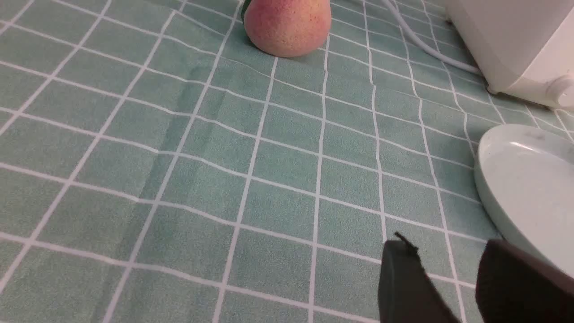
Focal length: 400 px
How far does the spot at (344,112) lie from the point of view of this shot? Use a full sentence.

The depth of the spot at (344,112) is 34.0 cm.

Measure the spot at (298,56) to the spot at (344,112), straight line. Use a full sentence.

The spot at (298,56) and the spot at (344,112) are 7.6 cm apart.

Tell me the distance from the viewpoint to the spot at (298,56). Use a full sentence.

The range from the camera to the spot at (298,56) is 37.6 cm.

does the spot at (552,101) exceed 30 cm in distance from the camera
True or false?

true

